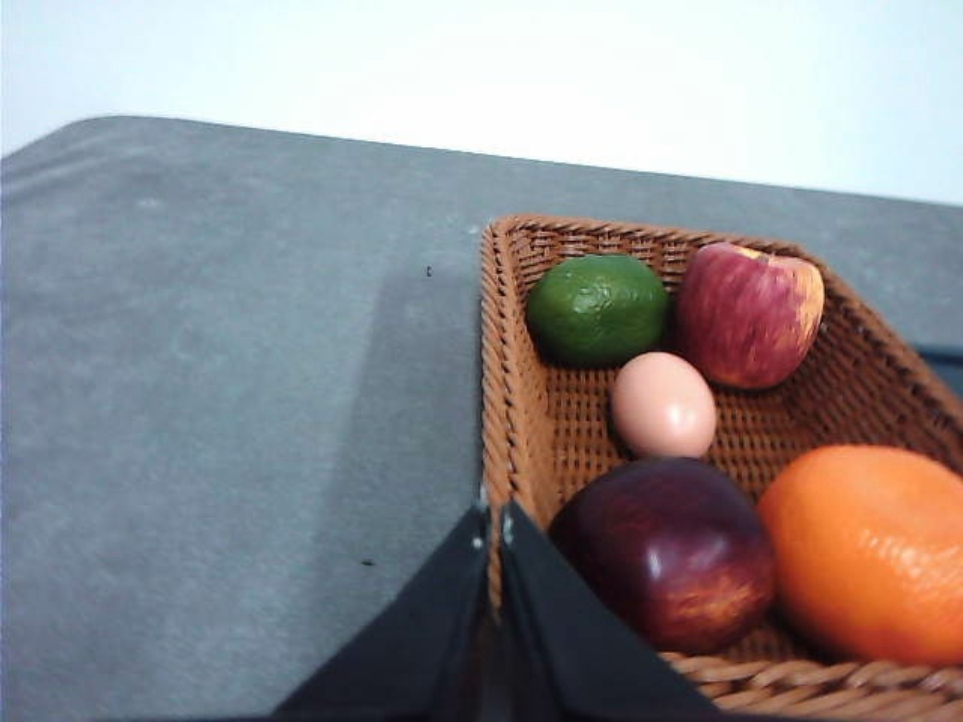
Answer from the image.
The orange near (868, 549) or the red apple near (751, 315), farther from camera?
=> the red apple
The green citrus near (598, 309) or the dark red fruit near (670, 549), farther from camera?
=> the green citrus
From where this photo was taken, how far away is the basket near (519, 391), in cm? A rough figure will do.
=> 25 cm
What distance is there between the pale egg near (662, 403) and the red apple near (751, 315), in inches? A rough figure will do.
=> 3 in
